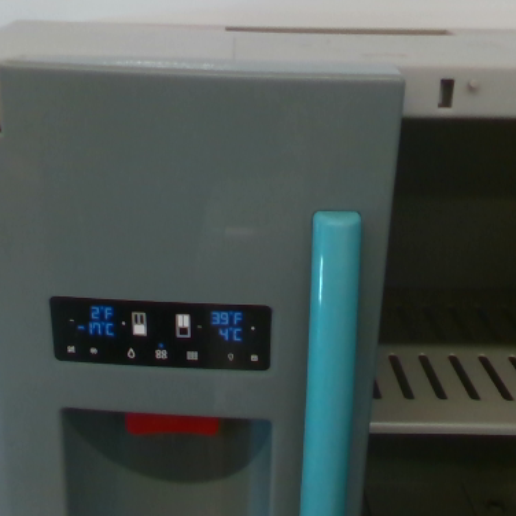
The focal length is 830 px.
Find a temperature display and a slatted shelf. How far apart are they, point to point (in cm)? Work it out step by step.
Temperature display: at (159, 332), depth ≈ 33.3 cm
Slatted shelf: at (491, 386), depth ≈ 45.0 cm
Offset in the image plane ≈ 17.1 cm
Depth offset = 45.0 − 33.3 = 11.7 cm
Distance = √(offset in the image plane² + depth offset²) = √(17.1² + 11.7²) = 20.7 cm
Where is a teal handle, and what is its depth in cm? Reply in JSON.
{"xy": [334, 406], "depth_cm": 32.3}
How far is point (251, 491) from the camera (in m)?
0.38
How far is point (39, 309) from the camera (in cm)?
33.3
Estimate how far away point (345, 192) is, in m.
0.31
